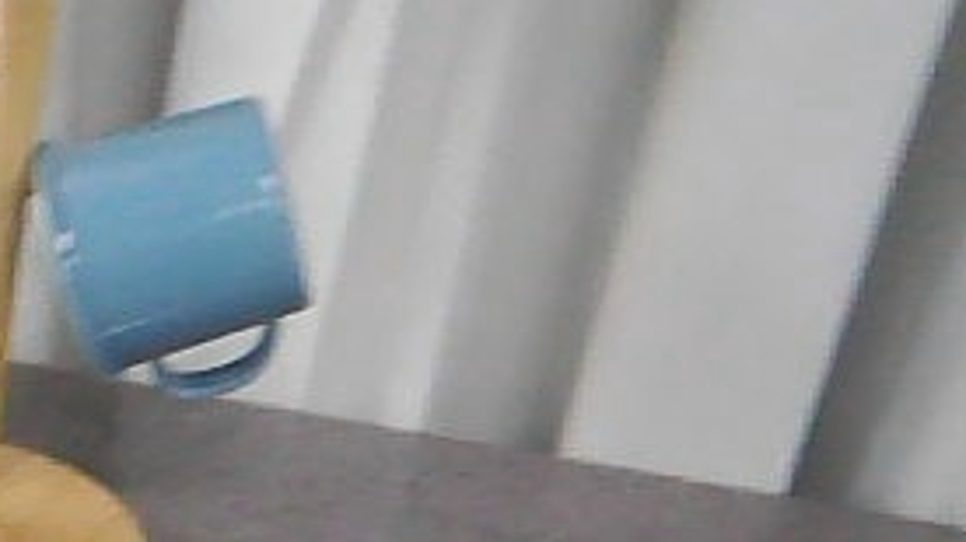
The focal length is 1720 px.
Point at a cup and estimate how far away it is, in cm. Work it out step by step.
Position in the image: (169, 211)
Opposite edges: (63, 286), (291, 232)
Size in the image = √((291 − 63)² + (286 − 232)²) = 234 px
Real size ≈ 6.7 cm
Distance = focal length × real size ÷ size in the image = 1720 × 6.7 ÷ 234 = 49.2 cm
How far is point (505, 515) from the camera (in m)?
0.663
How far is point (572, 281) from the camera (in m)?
0.698
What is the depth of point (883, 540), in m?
0.698
